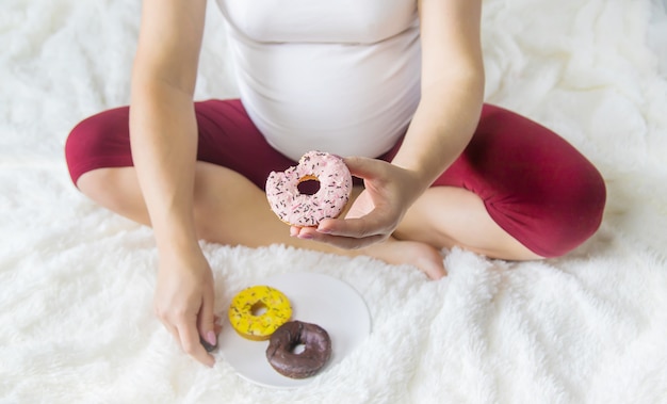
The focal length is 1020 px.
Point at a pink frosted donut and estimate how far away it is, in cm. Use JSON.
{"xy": [315, 202], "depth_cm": 109.5}
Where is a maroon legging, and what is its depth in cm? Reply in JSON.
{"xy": [487, 168], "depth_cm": 138.4}
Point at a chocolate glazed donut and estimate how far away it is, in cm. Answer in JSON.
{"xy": [303, 358], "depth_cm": 125.9}
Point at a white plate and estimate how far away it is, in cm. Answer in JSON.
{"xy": [307, 309], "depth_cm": 135.8}
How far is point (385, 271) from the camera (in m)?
1.403
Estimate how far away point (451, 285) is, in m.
1.357
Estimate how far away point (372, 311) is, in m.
1.343
